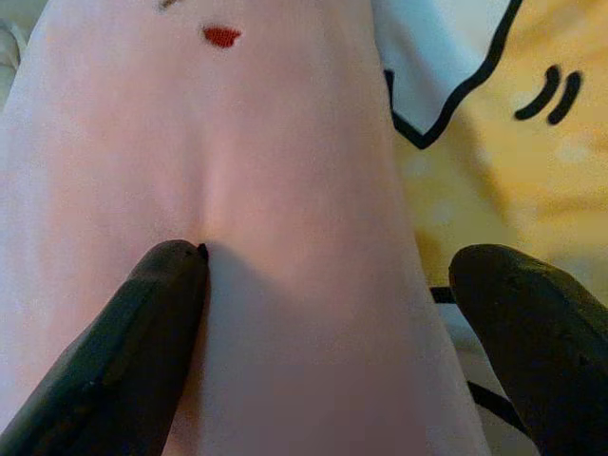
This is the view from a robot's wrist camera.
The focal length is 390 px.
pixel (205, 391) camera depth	86 mm
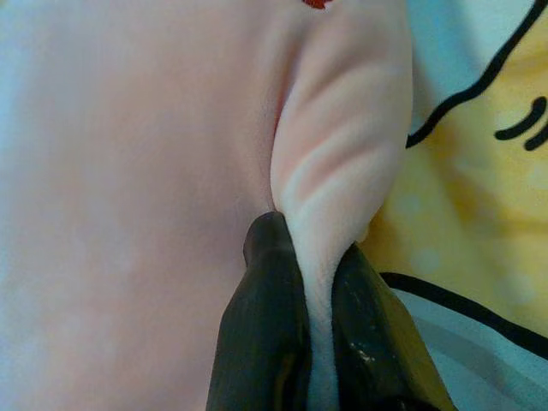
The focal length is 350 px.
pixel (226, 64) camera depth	101 mm
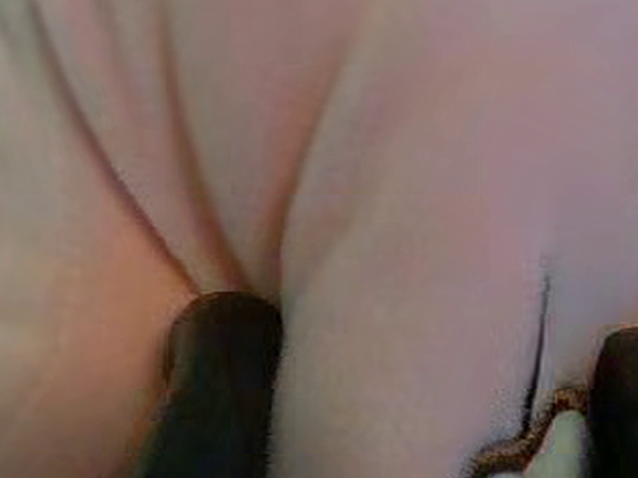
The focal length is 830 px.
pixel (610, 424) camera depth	71 mm
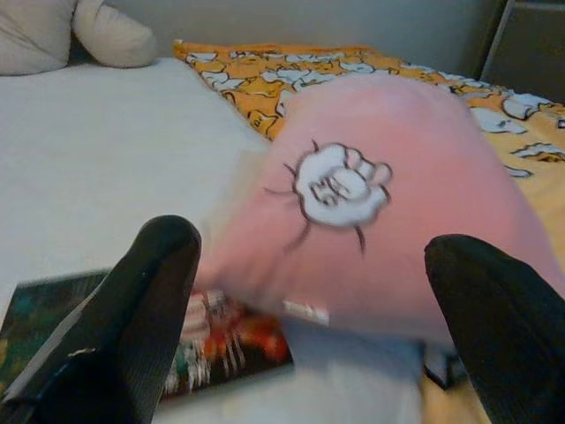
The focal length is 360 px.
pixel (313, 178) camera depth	262 mm
